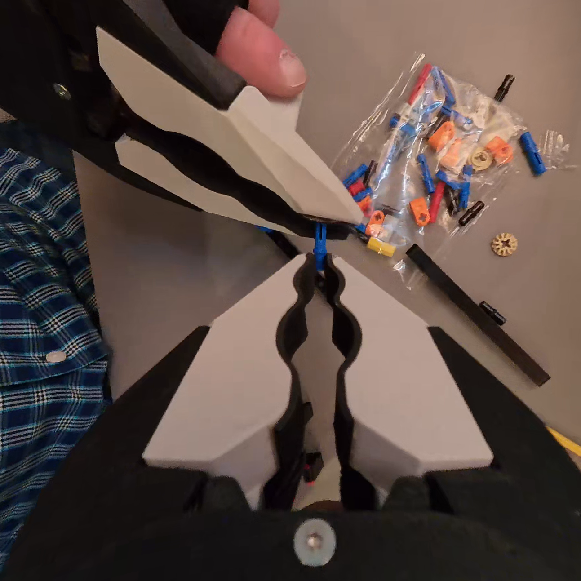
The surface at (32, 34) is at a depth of 11.5 centimeters.
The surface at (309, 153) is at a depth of 13.1 centimeters.
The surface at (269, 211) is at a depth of 15.0 centimeters.
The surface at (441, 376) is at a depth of 7.8 centimeters.
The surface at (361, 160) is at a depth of 21.9 centimeters.
